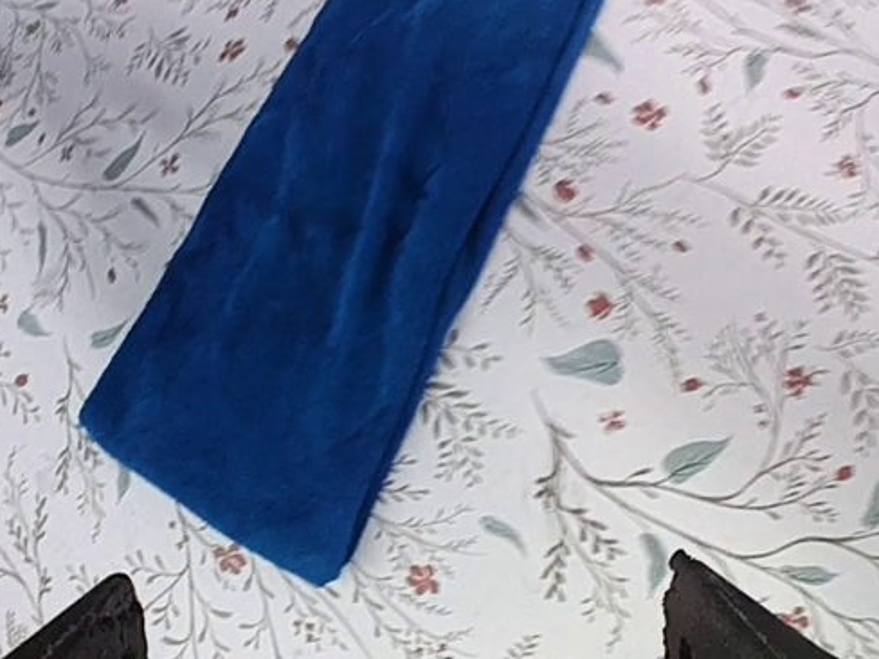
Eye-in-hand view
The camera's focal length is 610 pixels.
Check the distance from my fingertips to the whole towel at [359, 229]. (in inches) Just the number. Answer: 7.9
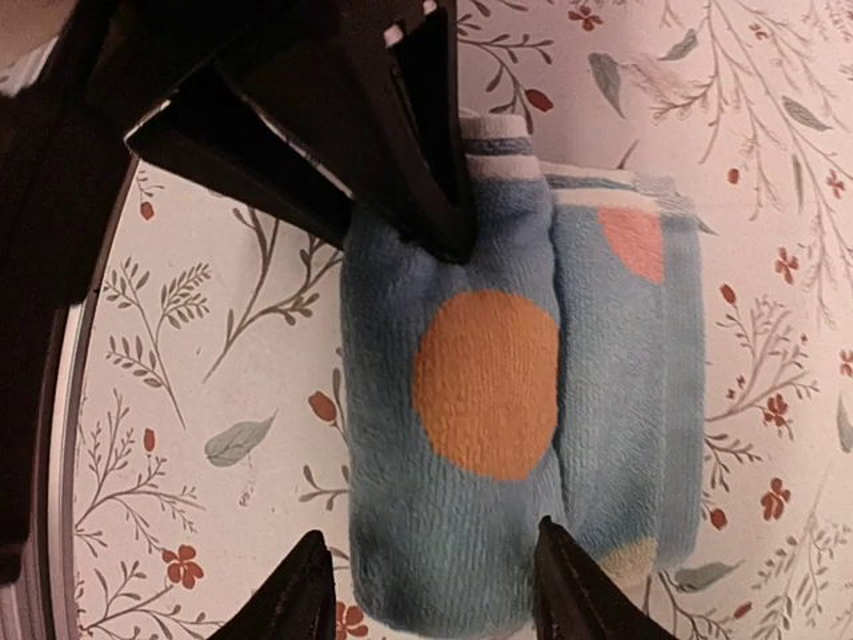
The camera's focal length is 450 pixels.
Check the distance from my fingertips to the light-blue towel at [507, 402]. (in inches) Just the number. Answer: 1.5
